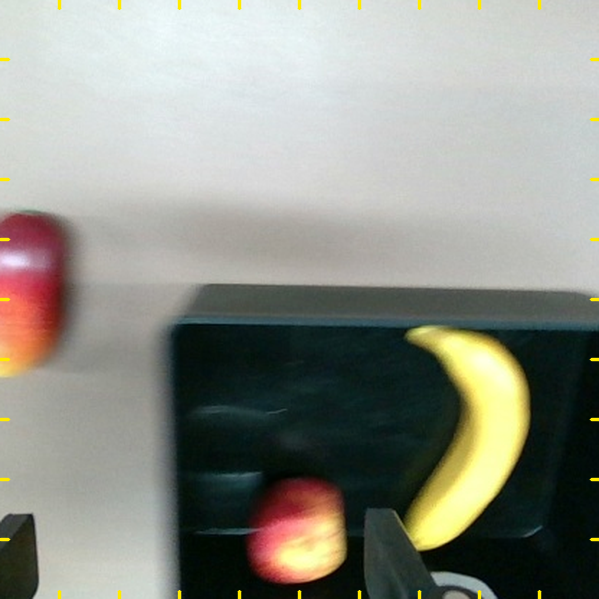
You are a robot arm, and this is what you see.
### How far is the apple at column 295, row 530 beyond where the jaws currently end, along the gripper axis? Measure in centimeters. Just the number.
23.5

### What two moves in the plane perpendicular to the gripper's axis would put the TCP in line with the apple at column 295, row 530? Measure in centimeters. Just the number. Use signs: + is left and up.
[-5.1, -11.8]

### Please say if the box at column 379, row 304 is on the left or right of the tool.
right

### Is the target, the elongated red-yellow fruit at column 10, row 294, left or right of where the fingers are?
left

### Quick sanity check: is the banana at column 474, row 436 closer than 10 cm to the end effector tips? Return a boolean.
false

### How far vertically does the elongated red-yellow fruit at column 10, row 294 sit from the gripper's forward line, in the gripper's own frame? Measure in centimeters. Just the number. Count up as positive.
+5.7

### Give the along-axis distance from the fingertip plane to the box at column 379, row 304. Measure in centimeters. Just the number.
20.5

